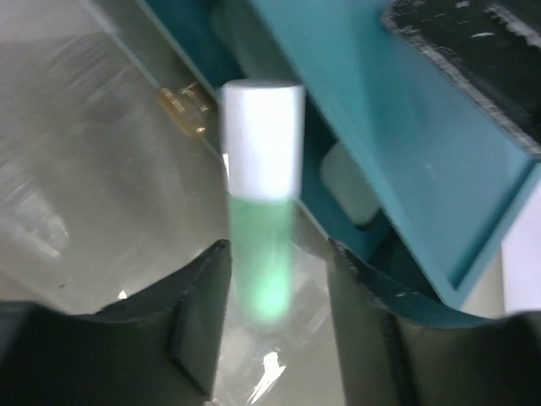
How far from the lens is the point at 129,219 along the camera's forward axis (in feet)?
0.789

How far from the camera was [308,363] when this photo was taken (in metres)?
0.345

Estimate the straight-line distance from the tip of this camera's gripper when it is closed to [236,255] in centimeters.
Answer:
2.0

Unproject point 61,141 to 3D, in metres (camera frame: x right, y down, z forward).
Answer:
(-0.139, -0.040, 0.213)

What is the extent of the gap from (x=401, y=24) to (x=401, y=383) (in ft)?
0.416

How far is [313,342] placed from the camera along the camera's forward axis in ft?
1.131

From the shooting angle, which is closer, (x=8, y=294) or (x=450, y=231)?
(x=450, y=231)

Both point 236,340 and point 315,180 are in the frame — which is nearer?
point 315,180

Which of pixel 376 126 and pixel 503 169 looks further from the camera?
pixel 503 169

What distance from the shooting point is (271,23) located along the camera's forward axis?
10.9 centimetres

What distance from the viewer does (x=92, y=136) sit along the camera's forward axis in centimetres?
22.1

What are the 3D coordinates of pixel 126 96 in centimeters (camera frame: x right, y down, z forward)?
(-10.3, -7.5, 22.8)

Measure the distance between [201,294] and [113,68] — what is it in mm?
193

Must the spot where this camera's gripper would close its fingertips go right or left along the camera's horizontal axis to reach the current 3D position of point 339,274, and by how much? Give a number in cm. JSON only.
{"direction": "right", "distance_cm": 2.0}

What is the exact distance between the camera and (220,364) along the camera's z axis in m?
0.293

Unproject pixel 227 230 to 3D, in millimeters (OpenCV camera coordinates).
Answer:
(-40, 23, 280)

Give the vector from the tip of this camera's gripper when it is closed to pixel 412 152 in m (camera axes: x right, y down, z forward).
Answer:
(0.063, -0.043, 0.005)

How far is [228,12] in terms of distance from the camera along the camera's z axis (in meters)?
0.166

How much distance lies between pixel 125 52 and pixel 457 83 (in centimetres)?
20.7

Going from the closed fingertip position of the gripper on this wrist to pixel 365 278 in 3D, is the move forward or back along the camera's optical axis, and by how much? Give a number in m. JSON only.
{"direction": "back", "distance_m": 0.053}

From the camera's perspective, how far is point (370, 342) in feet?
0.234

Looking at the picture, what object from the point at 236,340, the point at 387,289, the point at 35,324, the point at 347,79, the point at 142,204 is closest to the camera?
the point at 35,324

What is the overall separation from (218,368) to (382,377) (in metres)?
0.263

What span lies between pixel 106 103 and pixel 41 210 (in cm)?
8.2

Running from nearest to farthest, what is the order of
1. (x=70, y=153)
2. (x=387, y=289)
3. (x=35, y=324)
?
(x=35, y=324)
(x=387, y=289)
(x=70, y=153)

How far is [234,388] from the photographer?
11.96 inches

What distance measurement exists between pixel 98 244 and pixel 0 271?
0.057 m
